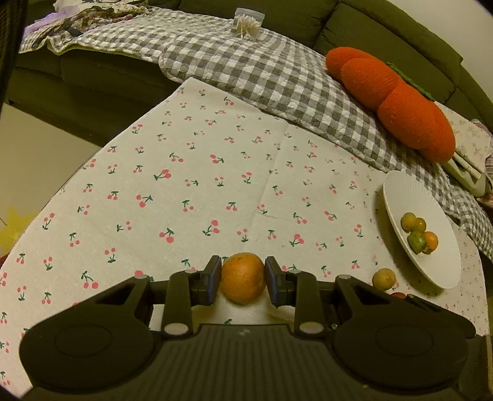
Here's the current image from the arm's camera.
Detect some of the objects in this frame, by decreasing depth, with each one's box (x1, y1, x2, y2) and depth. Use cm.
1. checkered blanket: [20, 7, 493, 260], 34.4 cm
2. orange plush pillow: [326, 47, 455, 162], 30.2 cm
3. green fruit: [407, 231, 426, 254], 26.3 cm
4. small orange fruit: [422, 231, 438, 254], 26.2 cm
5. cherry print tablecloth: [0, 78, 488, 395], 24.5 cm

